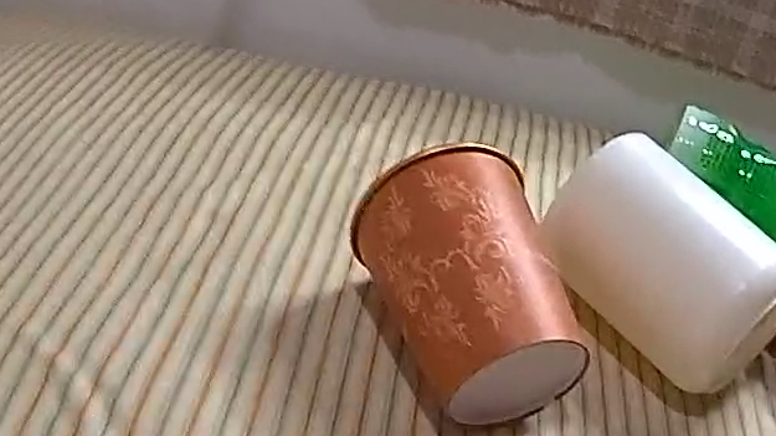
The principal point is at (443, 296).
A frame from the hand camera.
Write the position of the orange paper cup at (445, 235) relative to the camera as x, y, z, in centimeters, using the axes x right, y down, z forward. (-0.2, -0.6, 25.8)
